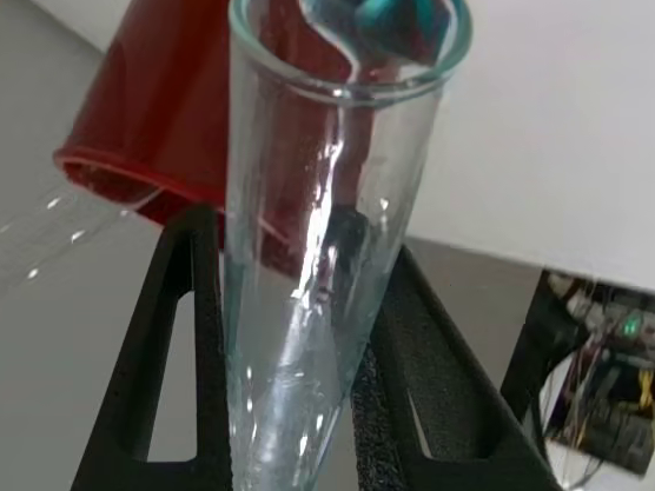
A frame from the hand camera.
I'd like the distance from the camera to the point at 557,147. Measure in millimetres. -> About 304 millimetres
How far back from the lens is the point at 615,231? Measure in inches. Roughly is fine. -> About 15 inches
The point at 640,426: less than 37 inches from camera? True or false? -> False
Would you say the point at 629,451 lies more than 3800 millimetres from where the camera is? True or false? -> False
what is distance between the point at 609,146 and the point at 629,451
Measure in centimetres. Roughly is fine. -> About 226 centimetres
